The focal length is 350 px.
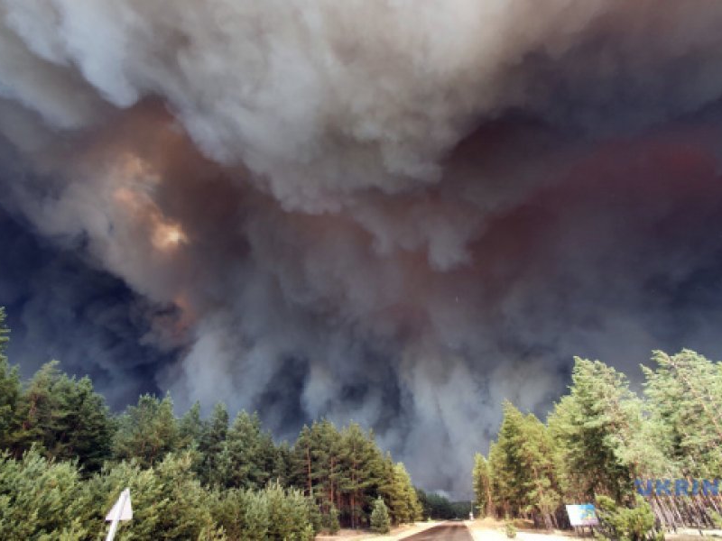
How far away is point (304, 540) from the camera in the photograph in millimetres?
27836

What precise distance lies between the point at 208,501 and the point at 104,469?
6652 millimetres

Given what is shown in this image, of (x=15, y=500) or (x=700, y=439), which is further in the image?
(x=700, y=439)

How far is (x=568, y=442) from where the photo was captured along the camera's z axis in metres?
38.7

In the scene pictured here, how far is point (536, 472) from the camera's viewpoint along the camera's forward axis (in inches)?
2053

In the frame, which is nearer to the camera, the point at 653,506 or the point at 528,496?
the point at 653,506

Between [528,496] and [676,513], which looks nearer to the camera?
[676,513]

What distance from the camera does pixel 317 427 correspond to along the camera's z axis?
214 feet

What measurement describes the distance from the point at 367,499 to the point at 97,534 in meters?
59.8

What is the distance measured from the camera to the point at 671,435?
36245mm

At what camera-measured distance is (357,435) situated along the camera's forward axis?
66067 millimetres

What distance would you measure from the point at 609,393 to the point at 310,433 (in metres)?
48.8

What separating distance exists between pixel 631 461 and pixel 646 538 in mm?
18395

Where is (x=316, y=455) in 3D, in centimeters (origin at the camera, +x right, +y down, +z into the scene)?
(-797, 3301, 6167)

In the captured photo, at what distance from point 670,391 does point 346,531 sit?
171ft

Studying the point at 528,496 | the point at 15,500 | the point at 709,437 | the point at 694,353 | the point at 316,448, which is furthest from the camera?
the point at 316,448

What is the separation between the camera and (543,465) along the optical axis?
178 ft

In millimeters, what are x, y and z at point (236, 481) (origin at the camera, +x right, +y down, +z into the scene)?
(-18236, 30854, 50561)

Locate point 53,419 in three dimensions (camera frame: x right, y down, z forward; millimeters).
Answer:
(-31967, 15532, 36160)

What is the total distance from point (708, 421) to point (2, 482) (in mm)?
48185

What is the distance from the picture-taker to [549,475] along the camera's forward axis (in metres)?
56.3

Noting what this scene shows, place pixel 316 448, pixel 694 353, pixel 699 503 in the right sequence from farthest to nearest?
pixel 316 448, pixel 699 503, pixel 694 353

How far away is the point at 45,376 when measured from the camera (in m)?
35.8
